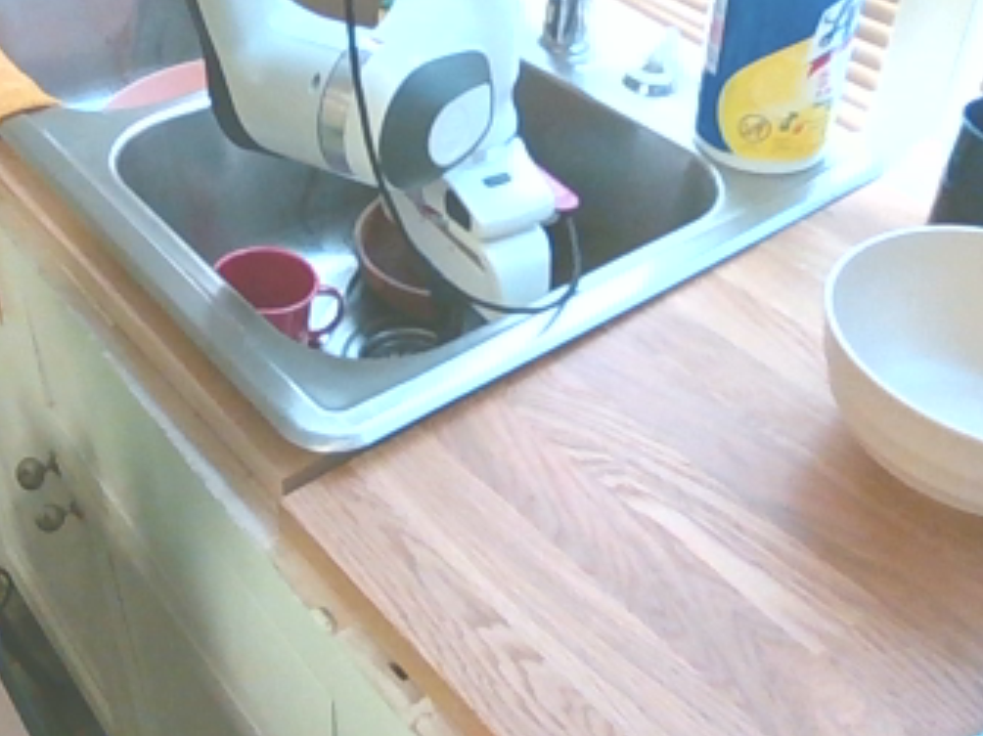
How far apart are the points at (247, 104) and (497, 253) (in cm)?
19.5
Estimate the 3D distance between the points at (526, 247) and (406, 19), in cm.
18.1
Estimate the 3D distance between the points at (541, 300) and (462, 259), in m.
0.070
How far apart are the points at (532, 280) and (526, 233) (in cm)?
3.3
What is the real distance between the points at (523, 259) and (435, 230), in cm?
10.5
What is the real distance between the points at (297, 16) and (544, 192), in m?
0.204
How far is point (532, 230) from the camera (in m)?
0.799
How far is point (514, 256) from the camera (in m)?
0.790
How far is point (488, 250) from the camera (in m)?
0.787
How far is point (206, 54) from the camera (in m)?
0.730
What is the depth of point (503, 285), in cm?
79.3
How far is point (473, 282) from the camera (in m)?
0.841
